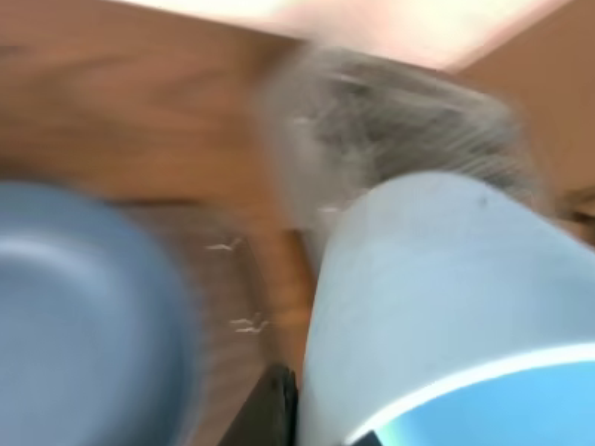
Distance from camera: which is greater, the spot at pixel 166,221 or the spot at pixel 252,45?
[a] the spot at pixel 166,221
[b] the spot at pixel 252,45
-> [b]
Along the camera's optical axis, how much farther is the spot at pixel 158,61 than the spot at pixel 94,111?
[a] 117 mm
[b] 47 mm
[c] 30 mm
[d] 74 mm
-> [d]
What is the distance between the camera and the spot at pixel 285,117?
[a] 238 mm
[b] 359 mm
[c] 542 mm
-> [c]
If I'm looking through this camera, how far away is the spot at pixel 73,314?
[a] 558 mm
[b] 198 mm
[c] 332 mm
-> [c]
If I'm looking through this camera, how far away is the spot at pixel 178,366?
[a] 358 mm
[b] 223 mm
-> [a]
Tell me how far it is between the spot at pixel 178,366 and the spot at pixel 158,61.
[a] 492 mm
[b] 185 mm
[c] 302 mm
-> [c]
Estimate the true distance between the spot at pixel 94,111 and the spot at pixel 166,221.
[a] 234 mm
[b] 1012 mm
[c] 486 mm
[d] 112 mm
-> [d]
